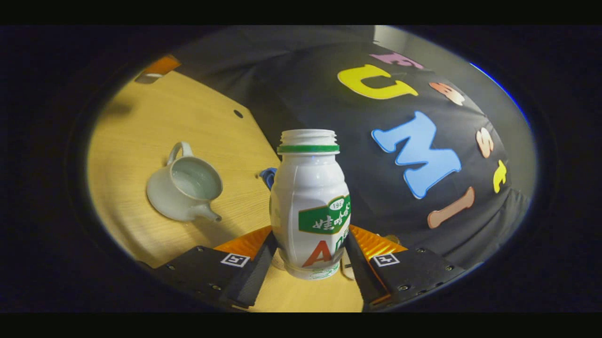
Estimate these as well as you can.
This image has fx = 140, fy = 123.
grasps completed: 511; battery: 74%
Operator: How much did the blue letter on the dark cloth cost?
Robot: The photo can't show what the blue letter cost.
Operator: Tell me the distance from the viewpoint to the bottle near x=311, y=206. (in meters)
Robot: About 0.089 meters.
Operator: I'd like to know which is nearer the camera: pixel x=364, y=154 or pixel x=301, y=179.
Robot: Pixel x=301, y=179.
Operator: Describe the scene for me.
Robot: A gripper's two dark jaws are around a white container with a green band near its top, above a light wooden table. A pale pot with a handle and a spout sits to the left. On the right, colourful letter shapes are set against dark fabric.
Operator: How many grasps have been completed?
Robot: 511 grasps
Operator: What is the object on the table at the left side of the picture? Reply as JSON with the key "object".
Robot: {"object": "teapot-like pot with a handle and a spout"}
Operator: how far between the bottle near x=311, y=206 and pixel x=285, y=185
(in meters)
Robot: About 0.023 meters.
